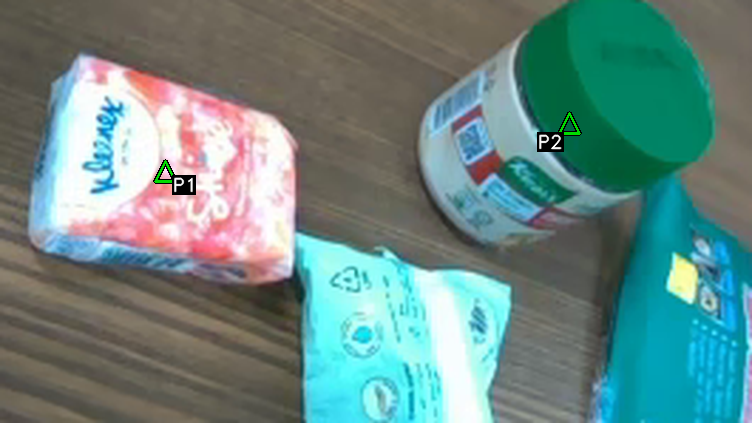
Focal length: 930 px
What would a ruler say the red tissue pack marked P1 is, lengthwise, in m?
roughly 0.074 m

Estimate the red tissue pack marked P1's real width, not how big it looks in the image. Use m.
roughly 0.052 m

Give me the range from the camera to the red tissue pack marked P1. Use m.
roughly 0.257 m

